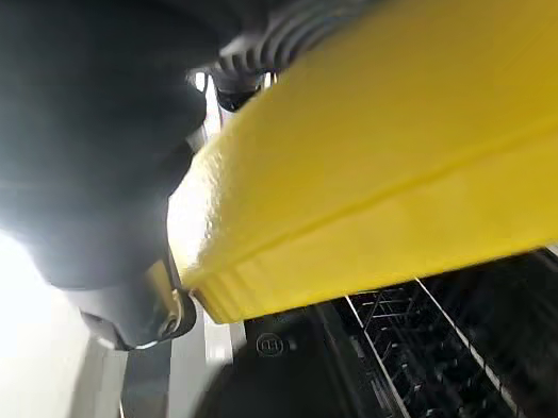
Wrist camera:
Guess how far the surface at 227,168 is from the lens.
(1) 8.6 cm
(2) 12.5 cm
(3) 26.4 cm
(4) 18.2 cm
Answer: (1)
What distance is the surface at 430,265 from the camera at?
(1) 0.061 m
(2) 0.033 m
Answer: (1)
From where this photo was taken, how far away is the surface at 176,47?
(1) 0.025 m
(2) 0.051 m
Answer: (2)
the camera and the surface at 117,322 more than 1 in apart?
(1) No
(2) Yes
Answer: (2)
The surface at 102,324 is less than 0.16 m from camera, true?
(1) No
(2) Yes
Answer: (2)
